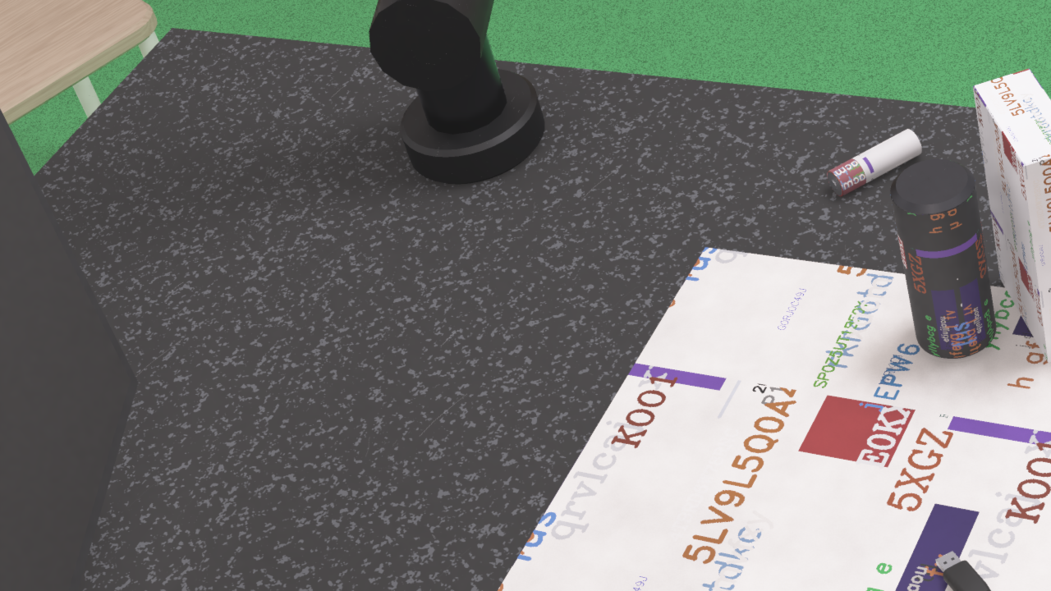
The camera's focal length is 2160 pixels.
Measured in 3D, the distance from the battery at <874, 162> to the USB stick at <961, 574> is 0.40 metres.
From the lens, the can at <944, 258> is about 1.37 metres away.
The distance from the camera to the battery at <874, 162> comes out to 1.57 metres.
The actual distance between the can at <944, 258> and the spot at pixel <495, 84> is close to 0.46 metres.
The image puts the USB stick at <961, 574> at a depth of 1.28 metres.
